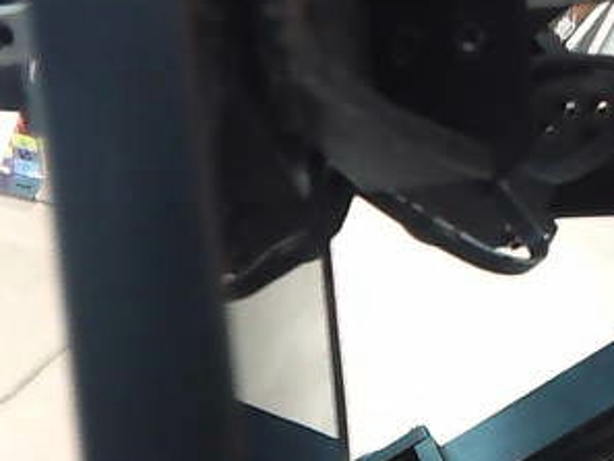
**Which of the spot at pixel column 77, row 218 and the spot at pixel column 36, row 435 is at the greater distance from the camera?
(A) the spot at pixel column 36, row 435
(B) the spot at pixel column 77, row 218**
A

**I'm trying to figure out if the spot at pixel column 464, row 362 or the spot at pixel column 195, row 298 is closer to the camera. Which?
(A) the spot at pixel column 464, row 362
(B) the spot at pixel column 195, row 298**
B

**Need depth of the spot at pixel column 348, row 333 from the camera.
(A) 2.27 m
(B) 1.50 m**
A

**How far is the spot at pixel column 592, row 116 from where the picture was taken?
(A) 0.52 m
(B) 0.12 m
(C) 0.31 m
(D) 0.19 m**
C

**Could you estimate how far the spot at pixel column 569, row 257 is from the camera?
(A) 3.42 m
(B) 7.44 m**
A

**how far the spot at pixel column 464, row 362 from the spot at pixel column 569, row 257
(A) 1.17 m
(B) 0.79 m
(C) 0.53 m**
A

